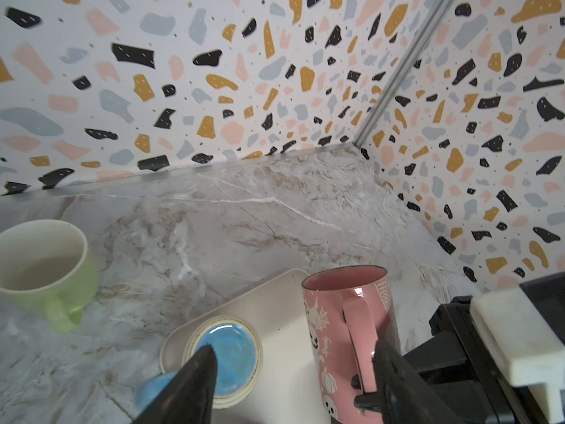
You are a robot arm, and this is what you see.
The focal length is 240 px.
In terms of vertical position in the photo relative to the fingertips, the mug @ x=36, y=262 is further up.
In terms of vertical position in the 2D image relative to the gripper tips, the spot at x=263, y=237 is further up.
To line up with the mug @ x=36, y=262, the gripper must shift left.
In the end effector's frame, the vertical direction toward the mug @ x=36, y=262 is down.
